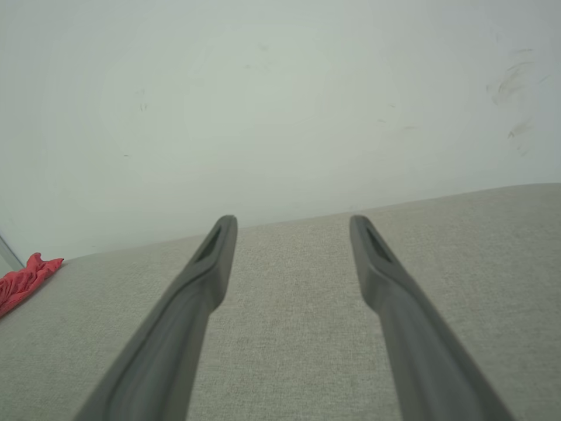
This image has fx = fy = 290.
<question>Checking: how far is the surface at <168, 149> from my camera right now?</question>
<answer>Approximately 686 millimetres.</answer>
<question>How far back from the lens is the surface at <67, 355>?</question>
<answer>About 335 millimetres from the camera.</answer>
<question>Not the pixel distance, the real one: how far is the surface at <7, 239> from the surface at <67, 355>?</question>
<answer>Best guess: 895 millimetres.</answer>
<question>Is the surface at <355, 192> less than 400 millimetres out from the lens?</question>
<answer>No</answer>
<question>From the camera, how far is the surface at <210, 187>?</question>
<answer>711 millimetres, roughly.</answer>
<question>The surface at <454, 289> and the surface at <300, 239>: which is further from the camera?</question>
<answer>The surface at <300, 239> is deeper.</answer>
